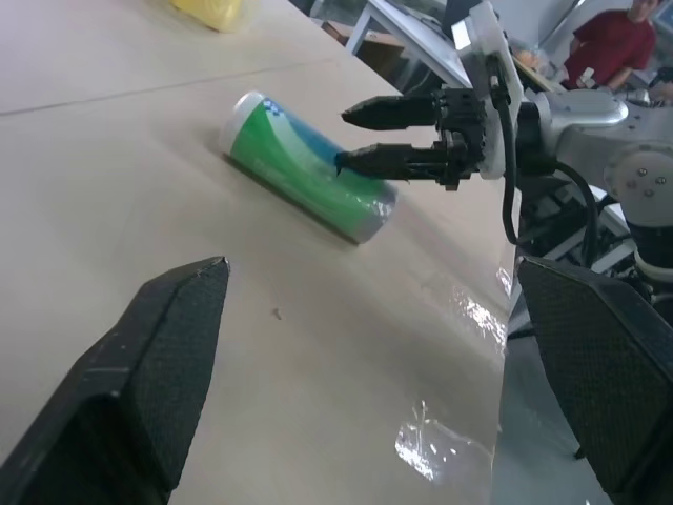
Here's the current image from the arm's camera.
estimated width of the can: 5.5 centimetres
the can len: 14.0 centimetres
